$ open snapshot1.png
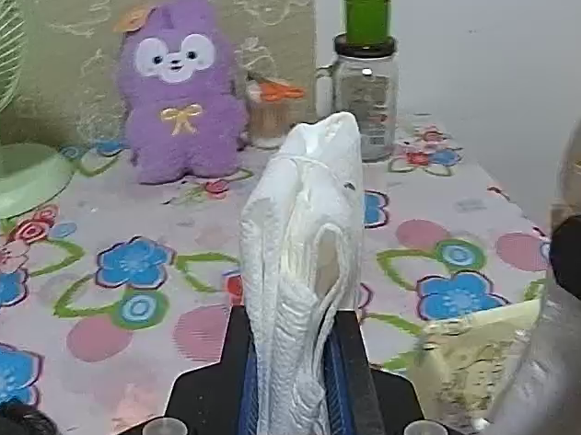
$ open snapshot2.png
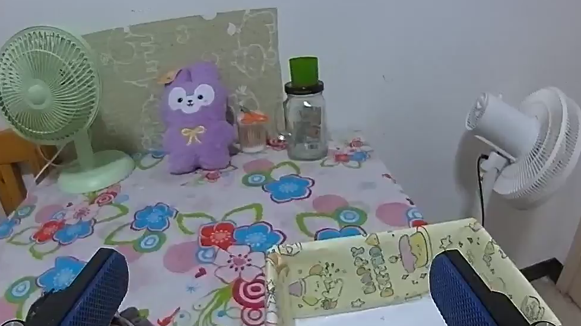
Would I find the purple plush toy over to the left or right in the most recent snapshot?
left
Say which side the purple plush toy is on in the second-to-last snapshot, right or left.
left
